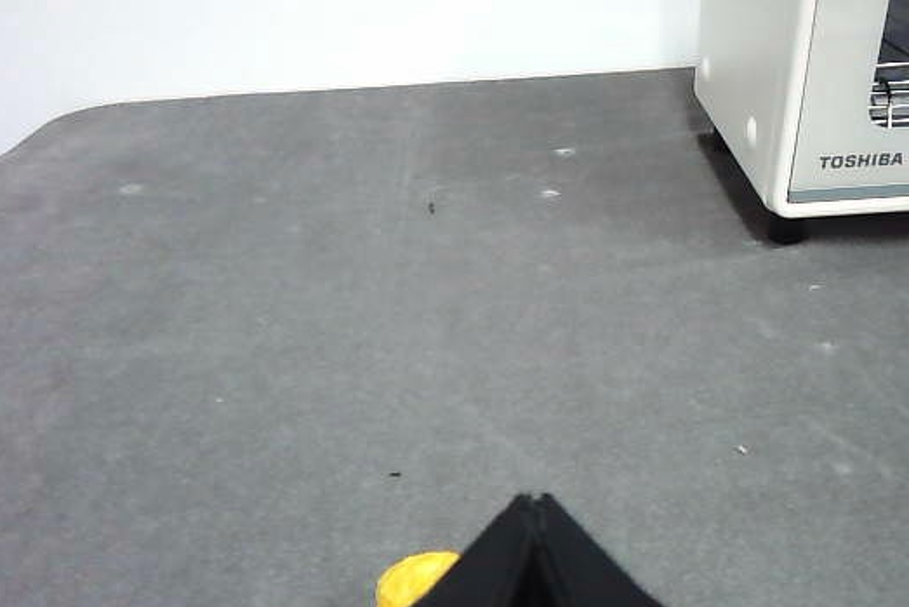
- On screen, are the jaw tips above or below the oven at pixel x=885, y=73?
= below
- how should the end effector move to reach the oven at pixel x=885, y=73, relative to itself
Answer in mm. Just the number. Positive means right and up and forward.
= +161, +67, +282
